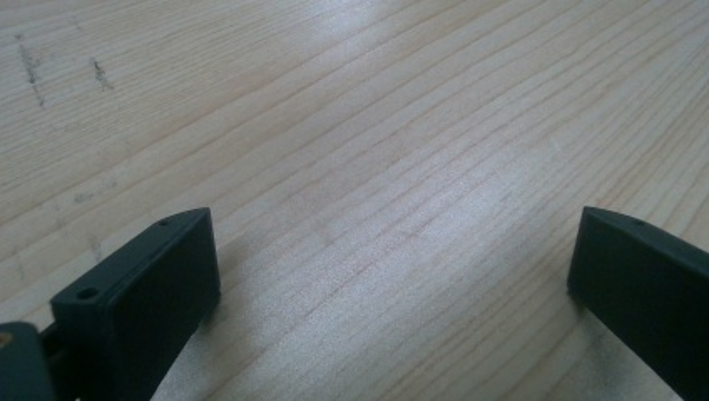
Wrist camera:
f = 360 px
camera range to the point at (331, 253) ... 10.6 cm
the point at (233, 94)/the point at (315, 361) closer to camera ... the point at (315, 361)
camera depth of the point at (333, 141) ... 12.2 cm
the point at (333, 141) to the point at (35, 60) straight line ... 12.0 cm
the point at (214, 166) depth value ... 11.9 cm
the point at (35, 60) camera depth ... 13.8 cm
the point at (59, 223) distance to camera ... 11.0 cm
